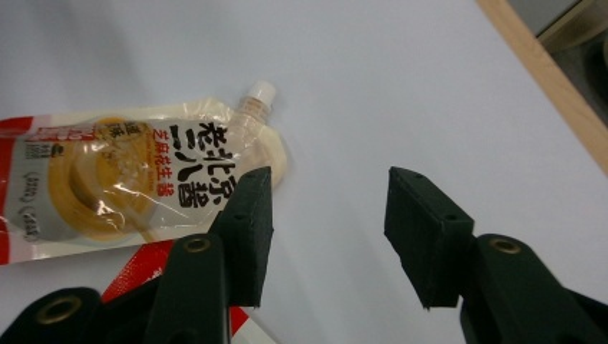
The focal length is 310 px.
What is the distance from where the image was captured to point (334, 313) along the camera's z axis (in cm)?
18.2

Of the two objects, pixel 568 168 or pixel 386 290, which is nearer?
pixel 386 290

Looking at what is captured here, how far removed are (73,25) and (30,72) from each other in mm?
45

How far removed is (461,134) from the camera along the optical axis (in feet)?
0.852

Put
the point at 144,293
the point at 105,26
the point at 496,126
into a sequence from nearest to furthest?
the point at 144,293 → the point at 105,26 → the point at 496,126

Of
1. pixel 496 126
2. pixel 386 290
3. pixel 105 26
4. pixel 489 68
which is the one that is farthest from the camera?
pixel 489 68

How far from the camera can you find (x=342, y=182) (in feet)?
0.708

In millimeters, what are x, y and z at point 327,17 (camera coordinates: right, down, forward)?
(21, -136, 274)

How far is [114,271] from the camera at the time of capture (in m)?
0.164

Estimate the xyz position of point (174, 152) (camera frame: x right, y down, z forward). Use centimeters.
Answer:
(-7.6, -1.1, 18.4)

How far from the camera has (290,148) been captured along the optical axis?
21.7 cm

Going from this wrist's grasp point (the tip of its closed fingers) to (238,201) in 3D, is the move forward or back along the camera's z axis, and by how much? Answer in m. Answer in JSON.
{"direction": "back", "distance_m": 0.034}

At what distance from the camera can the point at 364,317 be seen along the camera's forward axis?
0.185 meters

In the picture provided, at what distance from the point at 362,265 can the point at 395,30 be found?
0.713 feet

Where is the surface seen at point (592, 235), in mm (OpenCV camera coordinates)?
(235, 52, 252)

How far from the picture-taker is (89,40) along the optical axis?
21.0cm

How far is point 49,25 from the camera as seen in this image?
20.7 cm

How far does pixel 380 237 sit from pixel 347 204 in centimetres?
3.1

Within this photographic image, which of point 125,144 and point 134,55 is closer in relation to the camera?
point 125,144

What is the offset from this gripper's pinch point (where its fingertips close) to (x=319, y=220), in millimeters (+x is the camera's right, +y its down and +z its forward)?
(1, 25, 89)

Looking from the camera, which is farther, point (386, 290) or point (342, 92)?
point (342, 92)

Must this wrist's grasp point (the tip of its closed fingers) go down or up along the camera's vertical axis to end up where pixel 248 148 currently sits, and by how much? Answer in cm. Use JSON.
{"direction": "up", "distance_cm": 2.1}

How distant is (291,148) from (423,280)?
15.3cm

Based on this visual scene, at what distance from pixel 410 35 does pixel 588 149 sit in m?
0.220

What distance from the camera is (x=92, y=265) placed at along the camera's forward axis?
0.162 meters

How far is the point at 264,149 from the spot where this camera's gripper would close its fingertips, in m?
0.096

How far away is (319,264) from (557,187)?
0.731ft
